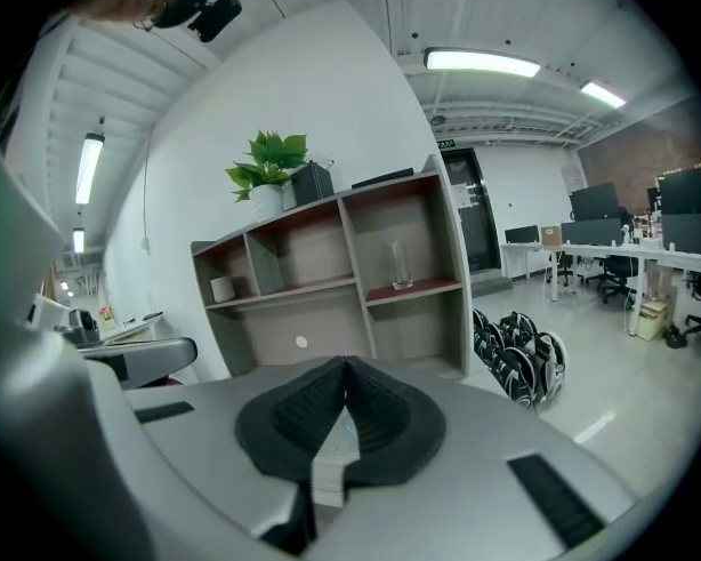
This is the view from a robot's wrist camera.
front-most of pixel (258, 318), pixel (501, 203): Pixel (258, 318).
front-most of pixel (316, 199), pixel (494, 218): Pixel (316, 199).
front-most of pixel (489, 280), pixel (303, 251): Pixel (303, 251).
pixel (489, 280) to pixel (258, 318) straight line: 354.3cm.
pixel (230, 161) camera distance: 57.5cm.
